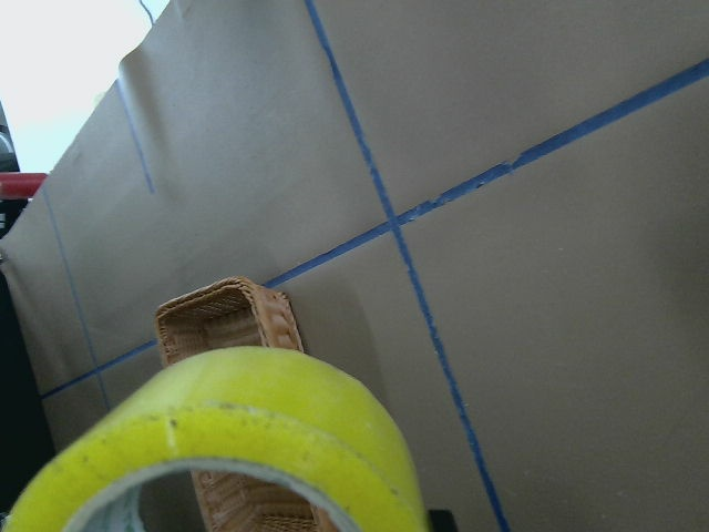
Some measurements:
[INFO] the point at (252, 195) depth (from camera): 66.0cm
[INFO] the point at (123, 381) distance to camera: 95.7cm
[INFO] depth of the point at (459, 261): 46.6cm
